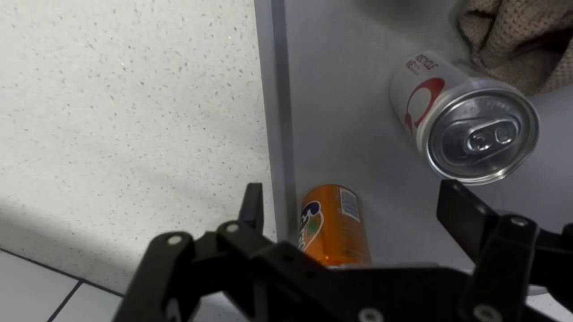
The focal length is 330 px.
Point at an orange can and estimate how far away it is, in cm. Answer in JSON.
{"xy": [333, 242], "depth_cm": 23.9}
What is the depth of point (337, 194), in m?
0.294
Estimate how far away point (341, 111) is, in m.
0.275
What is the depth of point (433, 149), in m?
0.174
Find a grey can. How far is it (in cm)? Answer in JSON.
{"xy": [468, 117], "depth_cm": 16.4}
